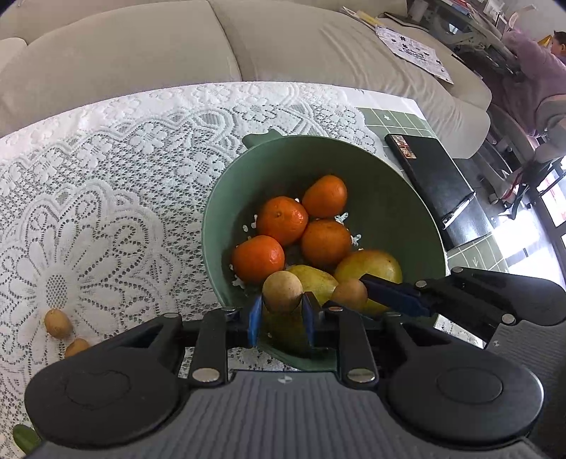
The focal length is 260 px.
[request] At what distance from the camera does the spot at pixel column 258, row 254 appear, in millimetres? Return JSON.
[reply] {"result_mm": 204}
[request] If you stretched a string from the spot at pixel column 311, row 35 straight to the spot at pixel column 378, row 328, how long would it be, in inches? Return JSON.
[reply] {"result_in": 27.6}
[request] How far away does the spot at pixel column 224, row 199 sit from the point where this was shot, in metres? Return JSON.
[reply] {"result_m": 0.191}
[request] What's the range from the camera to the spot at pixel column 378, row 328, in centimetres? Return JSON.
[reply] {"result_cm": 9.1}
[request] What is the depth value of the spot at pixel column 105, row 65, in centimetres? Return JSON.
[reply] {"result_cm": 33.5}
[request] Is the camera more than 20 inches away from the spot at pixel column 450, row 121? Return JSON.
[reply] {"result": true}
